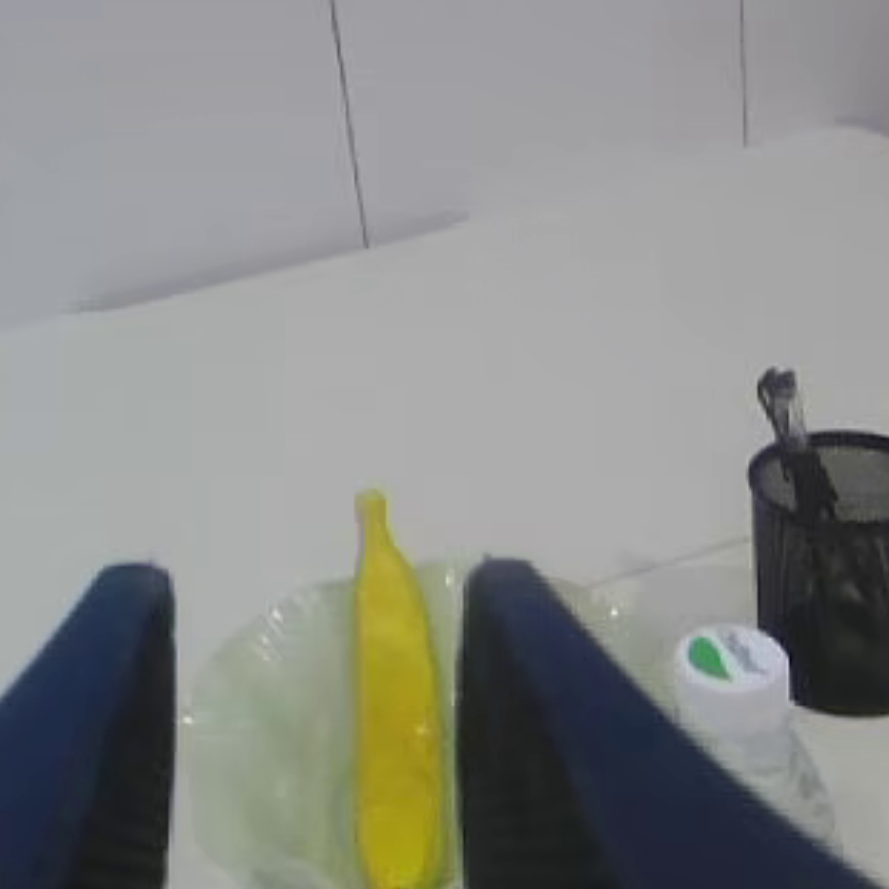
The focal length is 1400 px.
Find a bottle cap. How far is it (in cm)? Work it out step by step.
Position in the image: (727, 667)
Endpoints: (676, 686), (787, 672)
Size in the image = sqrt((787 - 676)^2 + (686 - 672)^2) = 112 px
Physical size: about 3.1 cm
Depth = focal length * physical size / size in the image = 1400 * 3.1 / 112 = 38.8 cm
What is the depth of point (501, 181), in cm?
134.4
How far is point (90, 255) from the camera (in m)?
1.25
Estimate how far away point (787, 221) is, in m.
1.20
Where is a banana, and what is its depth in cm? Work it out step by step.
Position in the image: (395, 670)
Endpoints: (358, 703), (441, 703)
Size in the image = 441 - 358 = 83 px
Physical size: about 3.7 cm
Depth = focal length * physical size / size in the image = 1400 * 3.7 / 83 = 62.4 cm
